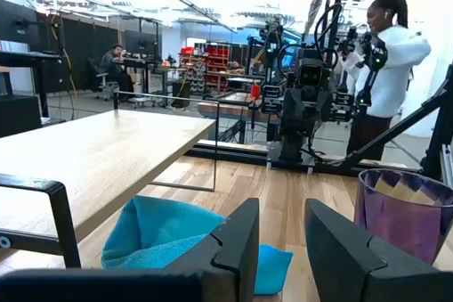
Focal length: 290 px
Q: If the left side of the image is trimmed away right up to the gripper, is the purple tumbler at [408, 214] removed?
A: no
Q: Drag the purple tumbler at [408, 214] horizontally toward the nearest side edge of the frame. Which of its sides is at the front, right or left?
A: right
